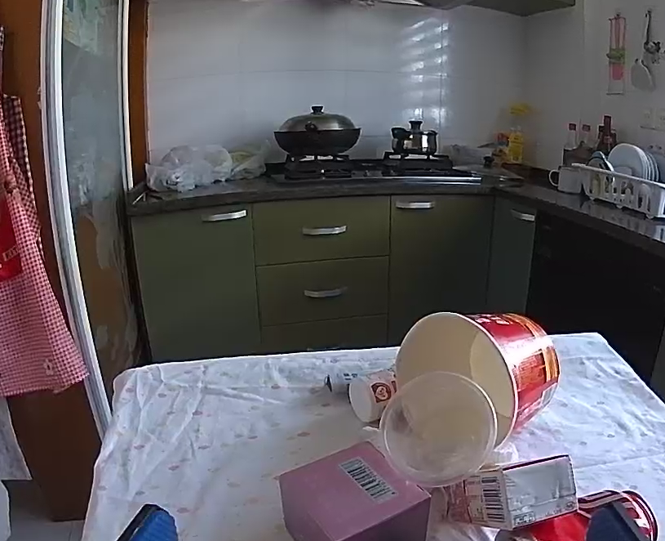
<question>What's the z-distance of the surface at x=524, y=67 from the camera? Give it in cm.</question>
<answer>221 cm</answer>
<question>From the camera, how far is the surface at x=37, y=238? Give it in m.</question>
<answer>0.93 m</answer>
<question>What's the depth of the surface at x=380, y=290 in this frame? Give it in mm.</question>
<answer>1796 mm</answer>
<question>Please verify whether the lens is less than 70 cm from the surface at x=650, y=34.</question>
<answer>No</answer>
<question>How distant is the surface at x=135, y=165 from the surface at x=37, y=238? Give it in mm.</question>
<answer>934 mm</answer>
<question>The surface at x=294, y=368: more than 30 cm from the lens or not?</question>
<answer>Yes</answer>
